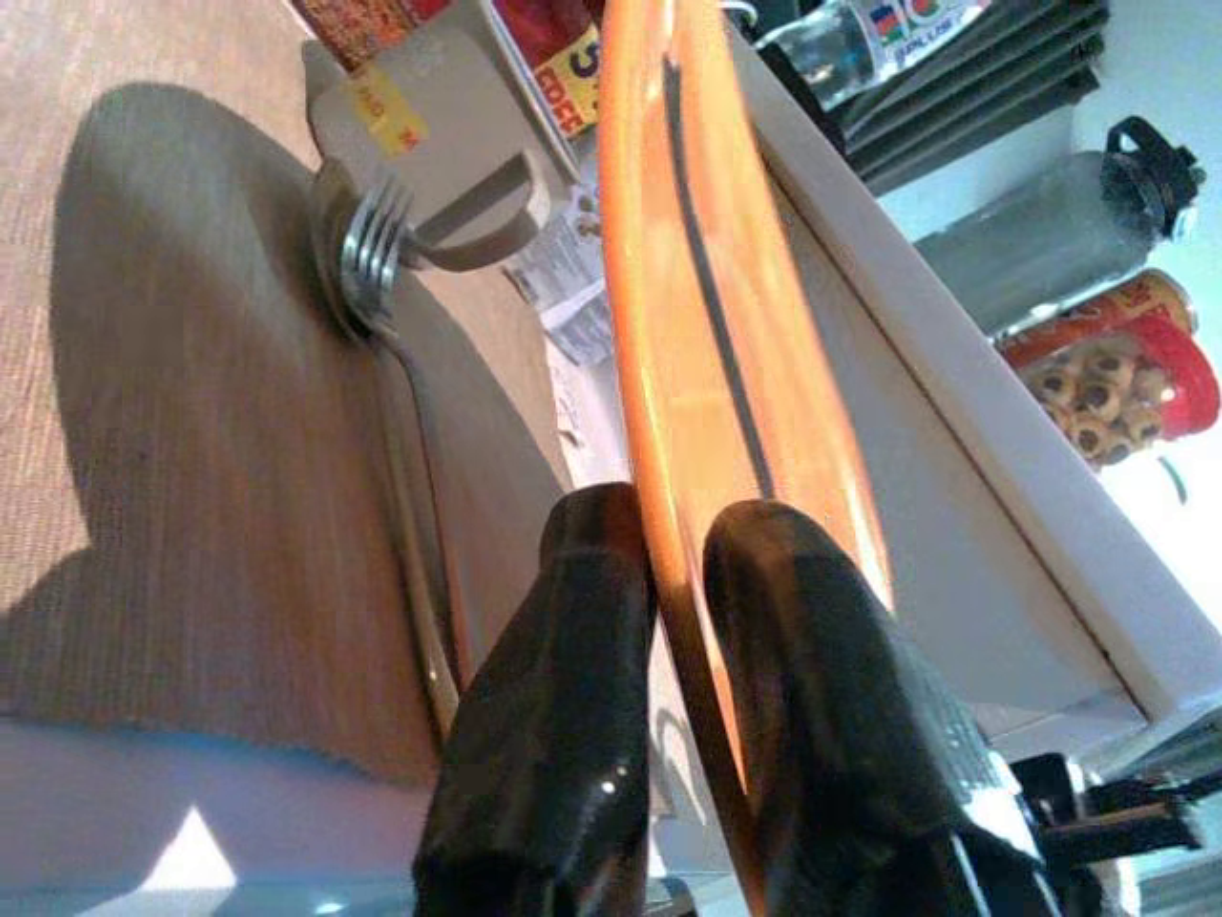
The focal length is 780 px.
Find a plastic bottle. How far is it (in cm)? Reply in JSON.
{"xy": [1079, 228], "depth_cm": 65.9}
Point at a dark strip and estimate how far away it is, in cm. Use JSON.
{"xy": [701, 266], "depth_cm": 18.2}
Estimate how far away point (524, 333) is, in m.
0.442
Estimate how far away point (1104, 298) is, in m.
0.639
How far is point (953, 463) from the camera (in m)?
0.448
